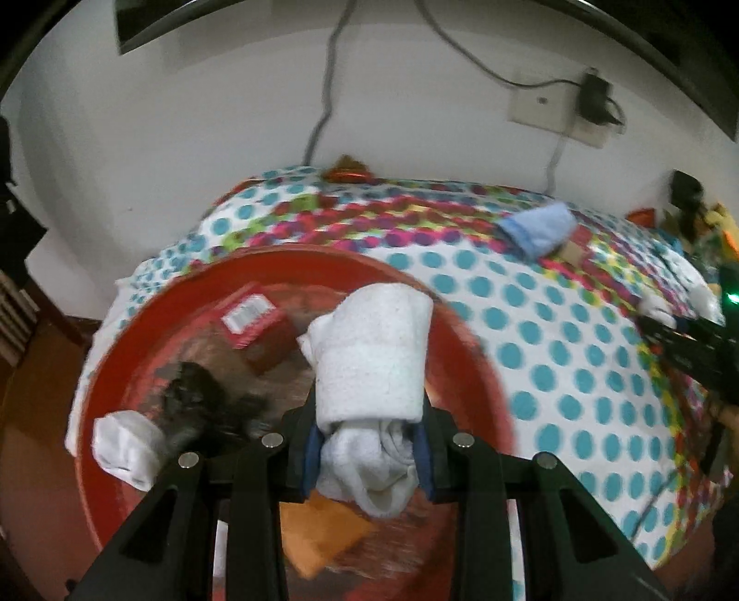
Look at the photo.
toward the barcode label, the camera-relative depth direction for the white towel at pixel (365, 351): farther
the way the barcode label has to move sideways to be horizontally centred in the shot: right.
